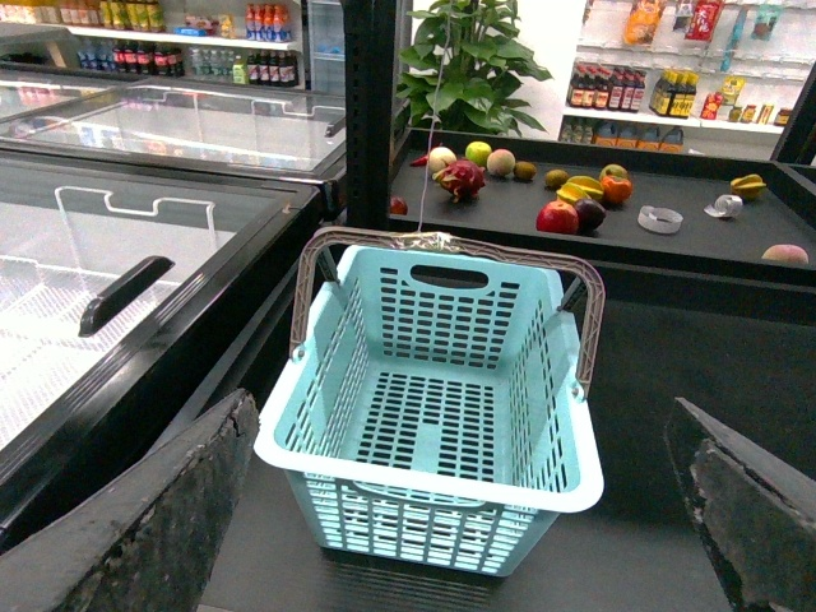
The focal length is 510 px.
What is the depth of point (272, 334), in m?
0.77
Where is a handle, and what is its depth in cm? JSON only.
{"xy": [117, 296], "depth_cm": 62.2}
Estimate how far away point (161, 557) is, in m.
0.07
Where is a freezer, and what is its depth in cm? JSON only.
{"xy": [134, 274], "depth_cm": 66.2}
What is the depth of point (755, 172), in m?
1.62
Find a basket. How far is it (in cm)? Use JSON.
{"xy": [426, 426], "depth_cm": 69.8}
